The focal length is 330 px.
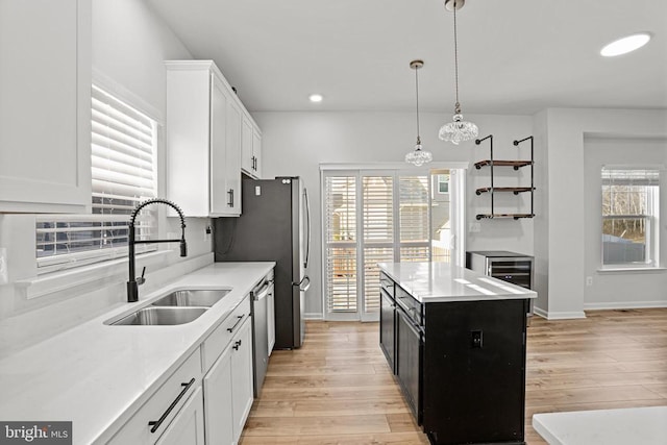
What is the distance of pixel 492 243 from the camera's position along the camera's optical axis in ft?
15.0

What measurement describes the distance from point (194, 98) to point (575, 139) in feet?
15.1

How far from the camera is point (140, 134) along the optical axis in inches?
83.4

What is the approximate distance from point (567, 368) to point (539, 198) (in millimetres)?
2350

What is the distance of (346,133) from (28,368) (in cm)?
395

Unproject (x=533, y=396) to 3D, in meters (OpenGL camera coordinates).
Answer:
(1.50, -1.31, -2.50)

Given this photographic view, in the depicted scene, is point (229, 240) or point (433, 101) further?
point (433, 101)

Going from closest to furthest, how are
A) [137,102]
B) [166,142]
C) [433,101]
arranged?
[137,102] < [166,142] < [433,101]

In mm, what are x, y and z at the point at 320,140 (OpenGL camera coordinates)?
(-174, 1098, -4418)

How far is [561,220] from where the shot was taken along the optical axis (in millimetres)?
4340

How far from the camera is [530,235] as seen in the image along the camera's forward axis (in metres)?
4.61

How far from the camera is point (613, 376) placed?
2809mm

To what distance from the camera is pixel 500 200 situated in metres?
4.56

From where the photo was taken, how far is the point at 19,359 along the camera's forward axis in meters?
1.08

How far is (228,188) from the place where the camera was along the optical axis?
2.85 m

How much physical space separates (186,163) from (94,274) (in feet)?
3.56

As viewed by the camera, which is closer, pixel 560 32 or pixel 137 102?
pixel 137 102

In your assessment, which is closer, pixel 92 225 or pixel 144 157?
pixel 92 225

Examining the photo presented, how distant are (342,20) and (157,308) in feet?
7.42

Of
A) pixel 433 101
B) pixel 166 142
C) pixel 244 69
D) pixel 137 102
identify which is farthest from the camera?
pixel 433 101

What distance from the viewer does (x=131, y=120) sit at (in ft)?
6.64

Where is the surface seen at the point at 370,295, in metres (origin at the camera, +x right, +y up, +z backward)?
(0.49, -0.96, -4.37)

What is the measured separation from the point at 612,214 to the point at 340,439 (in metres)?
5.06
